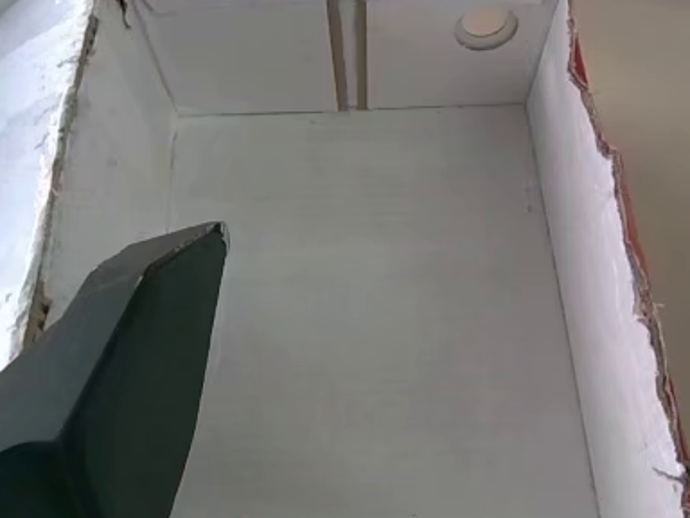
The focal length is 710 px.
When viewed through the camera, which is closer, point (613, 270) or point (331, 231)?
point (613, 270)

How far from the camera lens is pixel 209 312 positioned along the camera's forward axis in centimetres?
9.9

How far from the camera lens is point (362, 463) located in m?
0.214

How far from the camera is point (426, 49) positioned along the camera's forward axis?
236 millimetres

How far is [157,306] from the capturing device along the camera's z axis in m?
0.079

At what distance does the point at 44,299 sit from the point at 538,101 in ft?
0.550

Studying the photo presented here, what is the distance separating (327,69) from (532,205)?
0.282 ft

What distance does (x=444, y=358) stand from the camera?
225mm

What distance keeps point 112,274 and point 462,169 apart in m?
0.188

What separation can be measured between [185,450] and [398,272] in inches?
6.11

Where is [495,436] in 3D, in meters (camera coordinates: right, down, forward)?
(0.045, 0.053, 0.215)

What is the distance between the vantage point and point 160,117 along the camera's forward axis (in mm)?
245

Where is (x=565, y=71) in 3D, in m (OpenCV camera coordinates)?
(0.063, -0.054, 0.196)

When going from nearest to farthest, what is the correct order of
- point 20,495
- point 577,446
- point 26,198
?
point 20,495 → point 26,198 → point 577,446

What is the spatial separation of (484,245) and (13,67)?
0.150 meters

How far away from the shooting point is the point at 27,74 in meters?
0.183

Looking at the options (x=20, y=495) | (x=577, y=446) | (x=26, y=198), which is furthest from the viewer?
(x=577, y=446)

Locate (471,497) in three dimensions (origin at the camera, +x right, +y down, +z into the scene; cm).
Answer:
(3.7, 6.9, 20.8)

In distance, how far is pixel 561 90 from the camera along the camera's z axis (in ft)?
0.667

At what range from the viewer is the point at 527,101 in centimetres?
25.7

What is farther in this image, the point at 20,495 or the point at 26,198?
the point at 26,198

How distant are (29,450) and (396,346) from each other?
0.171 meters

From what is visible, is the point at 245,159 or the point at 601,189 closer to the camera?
the point at 601,189
